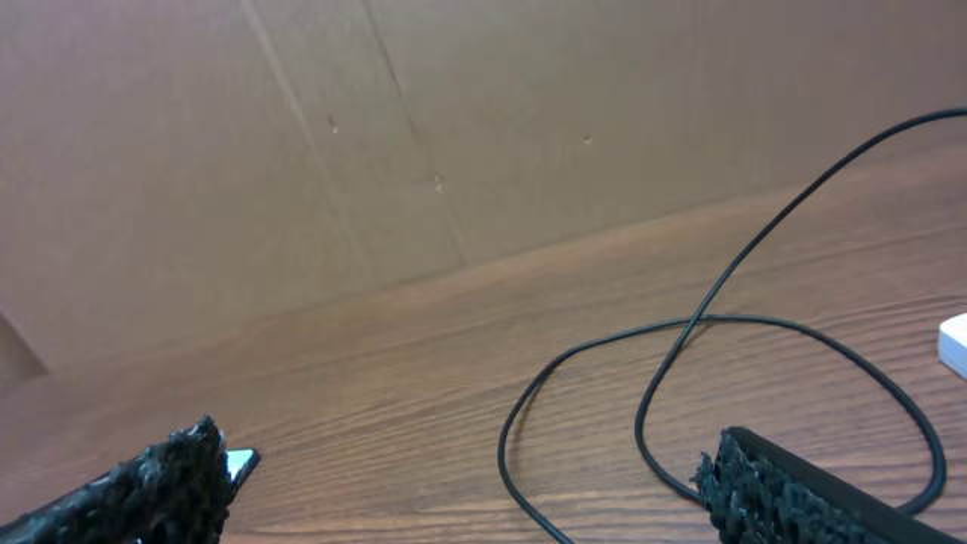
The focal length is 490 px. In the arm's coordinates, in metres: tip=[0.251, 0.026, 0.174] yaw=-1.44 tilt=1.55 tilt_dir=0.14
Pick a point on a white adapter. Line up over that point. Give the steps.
White adapter: at (952, 346)
Going straight down, the gripper lands: below the picture
Error right in the picture ≈ 0.227 m
Error up in the picture ≈ 0.164 m
Picture right, in the arm's axes = (cos(yaw), sin(yaw)) = (cos(-1.44), sin(-1.44)) = (0.130, -0.991)
Picture up, in the arm's axes = (-sin(yaw), cos(yaw)) = (0.991, 0.130)
Move = error right × picture right + error up × picture up = 0.227 × (0.130, -0.991) + 0.164 × (0.991, 0.130) = (0.192, -0.204) m
Target = tip + move = (0.251, 0.026) + (0.192, -0.204) = (0.443, -0.178) m
Length of the move = √(0.192² + (-0.204)²) = 0.280 m
Lined up already (within 0.02 m)? 0.280 ≥ 0.02, so no
